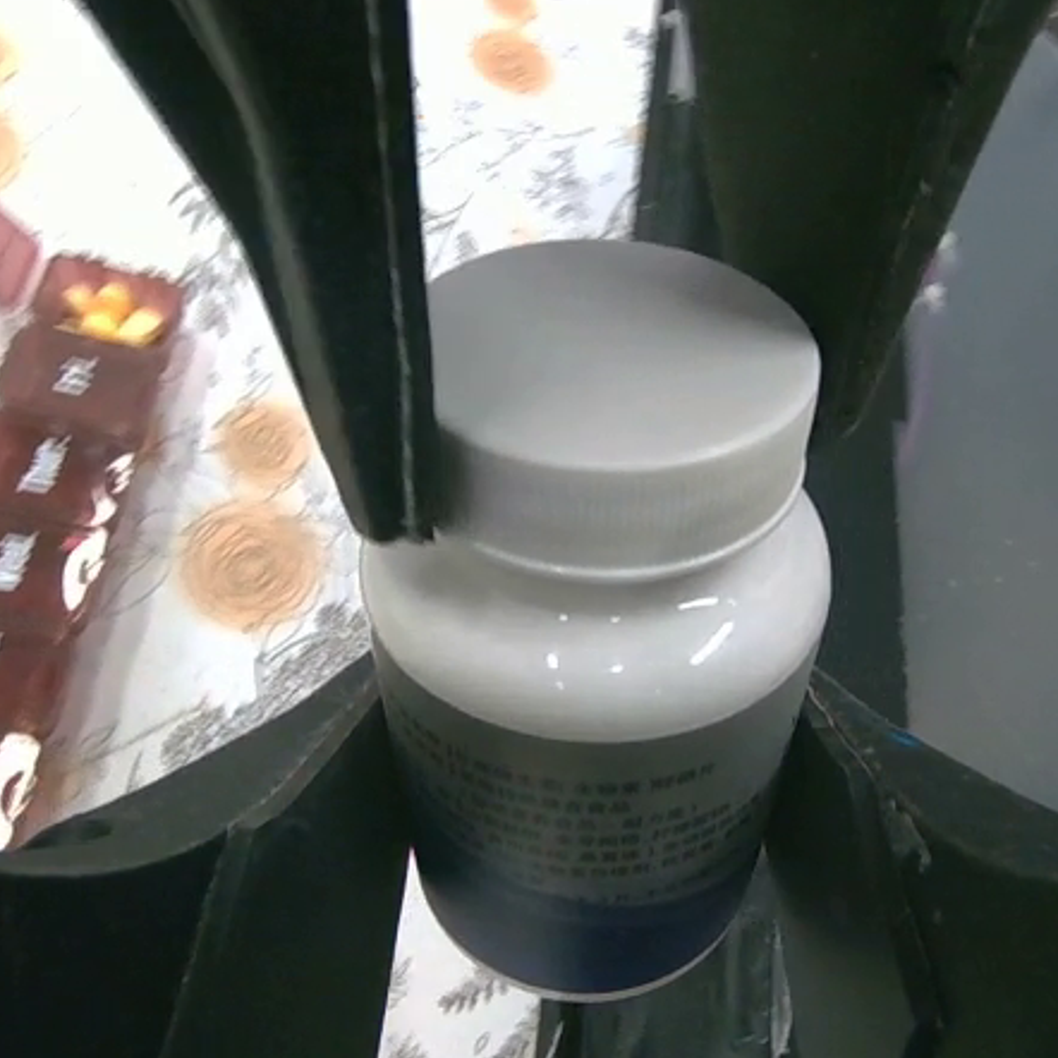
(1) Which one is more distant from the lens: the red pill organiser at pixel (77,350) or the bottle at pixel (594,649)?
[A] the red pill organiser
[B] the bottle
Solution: A
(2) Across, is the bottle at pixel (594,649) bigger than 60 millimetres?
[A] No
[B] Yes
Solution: A
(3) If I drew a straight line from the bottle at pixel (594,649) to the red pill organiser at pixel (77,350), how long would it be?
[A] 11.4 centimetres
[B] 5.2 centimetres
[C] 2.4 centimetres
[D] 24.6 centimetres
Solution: D
